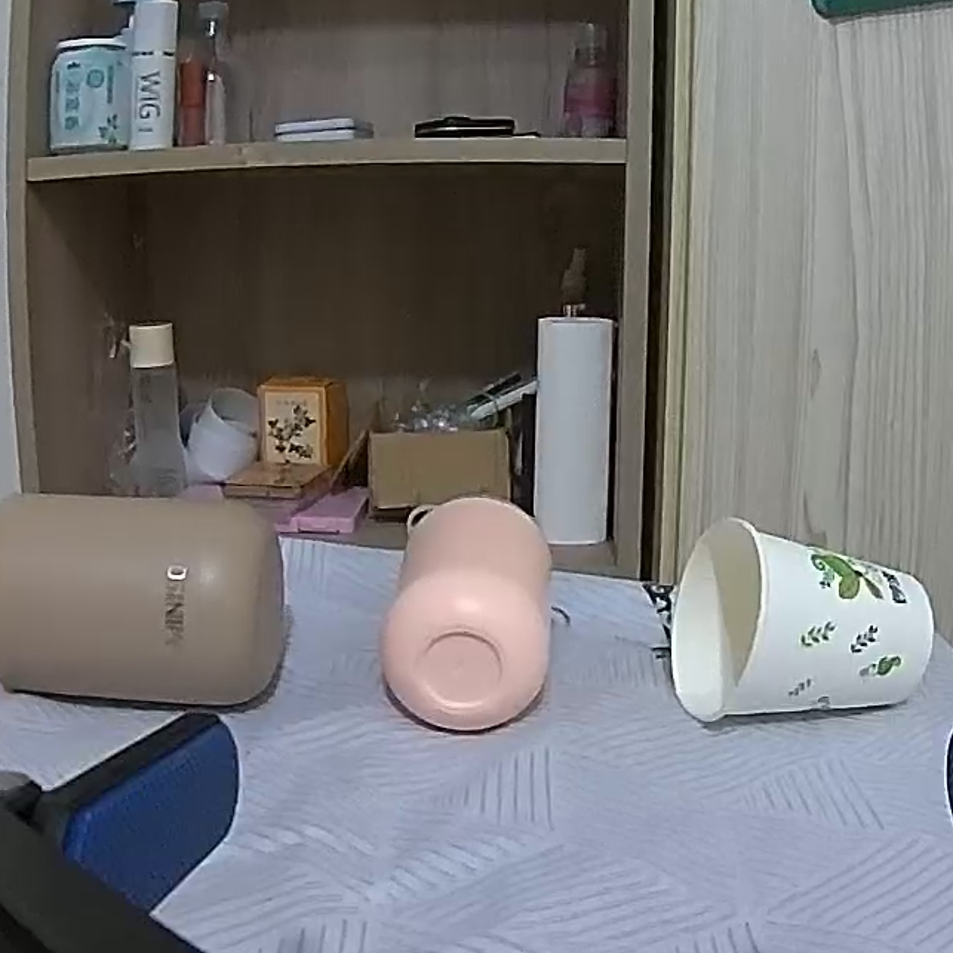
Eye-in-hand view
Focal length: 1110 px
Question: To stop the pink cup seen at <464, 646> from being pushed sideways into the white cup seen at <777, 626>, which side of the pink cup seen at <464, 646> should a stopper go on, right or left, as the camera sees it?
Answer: right

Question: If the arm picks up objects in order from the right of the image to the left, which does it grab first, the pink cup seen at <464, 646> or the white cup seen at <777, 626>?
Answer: the white cup

